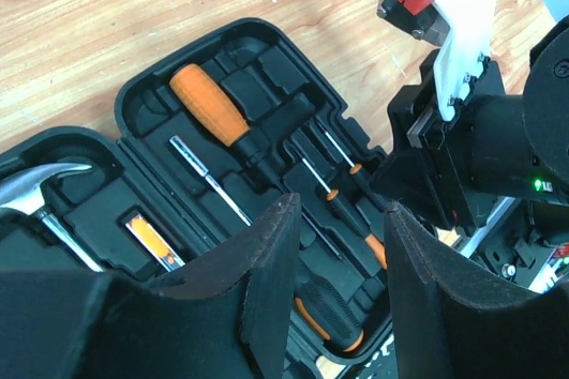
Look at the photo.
Seen from the camera, the orange-handled screwdriver at <212, 117> lies at a depth of 11.5 inches.
From the end effector fingertips to the steel-headed hammer at <38, 187> it is 7.8 inches.
The left-right offset of the orange-handled screwdriver at <212, 117> with respect to the end effector is 3.7 inches left.
